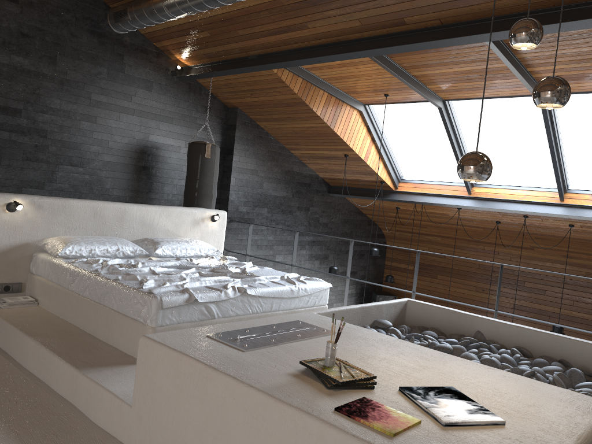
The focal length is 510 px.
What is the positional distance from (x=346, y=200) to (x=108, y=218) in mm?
5773

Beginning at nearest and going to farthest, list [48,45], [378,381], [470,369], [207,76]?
[378,381]
[470,369]
[48,45]
[207,76]

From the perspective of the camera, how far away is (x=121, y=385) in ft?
9.26

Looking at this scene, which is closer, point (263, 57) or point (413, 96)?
point (263, 57)

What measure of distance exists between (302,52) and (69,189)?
3208 millimetres

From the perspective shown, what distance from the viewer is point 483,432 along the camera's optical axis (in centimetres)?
181

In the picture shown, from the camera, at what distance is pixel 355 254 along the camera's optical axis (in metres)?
10.5

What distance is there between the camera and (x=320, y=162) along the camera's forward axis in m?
8.73

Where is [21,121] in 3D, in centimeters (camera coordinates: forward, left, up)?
(569, 305, 110)

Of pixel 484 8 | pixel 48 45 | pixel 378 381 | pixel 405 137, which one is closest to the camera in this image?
pixel 378 381

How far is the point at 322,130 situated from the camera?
7504 mm

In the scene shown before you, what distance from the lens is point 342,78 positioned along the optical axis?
6.83m

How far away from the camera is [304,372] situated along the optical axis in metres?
2.25

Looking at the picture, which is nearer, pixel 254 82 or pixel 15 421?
pixel 15 421

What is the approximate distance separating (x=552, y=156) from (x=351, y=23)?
330cm

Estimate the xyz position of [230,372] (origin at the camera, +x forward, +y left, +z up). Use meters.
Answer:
(2.15, 0.27, -0.63)

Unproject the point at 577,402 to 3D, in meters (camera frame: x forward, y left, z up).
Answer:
(2.23, -1.22, -0.79)

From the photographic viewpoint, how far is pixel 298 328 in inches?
116

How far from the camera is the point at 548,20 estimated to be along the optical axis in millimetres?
3954

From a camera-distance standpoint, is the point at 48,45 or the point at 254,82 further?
the point at 254,82

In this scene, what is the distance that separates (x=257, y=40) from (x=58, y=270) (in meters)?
3.34

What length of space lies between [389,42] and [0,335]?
13.7 feet

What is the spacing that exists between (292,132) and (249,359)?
595 centimetres
